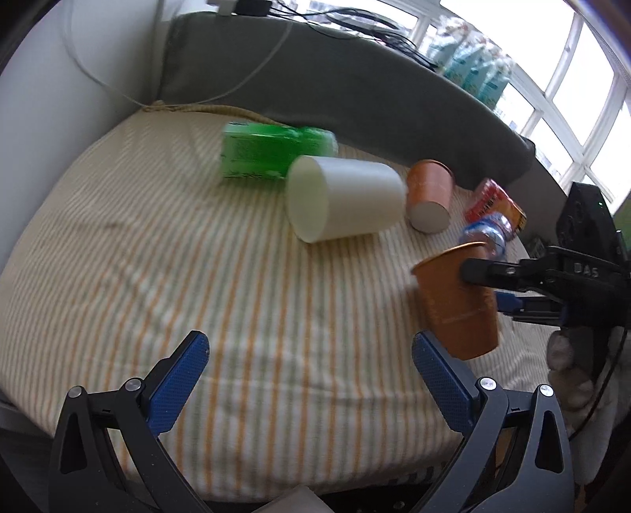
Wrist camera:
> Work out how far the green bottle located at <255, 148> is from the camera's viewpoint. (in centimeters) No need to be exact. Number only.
21
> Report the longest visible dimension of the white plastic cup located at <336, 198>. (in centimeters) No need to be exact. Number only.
11
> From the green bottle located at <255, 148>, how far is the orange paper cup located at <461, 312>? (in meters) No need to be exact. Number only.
0.23
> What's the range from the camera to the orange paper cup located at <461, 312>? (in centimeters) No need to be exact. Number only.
15
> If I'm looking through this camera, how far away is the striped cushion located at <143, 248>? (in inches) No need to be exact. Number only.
6
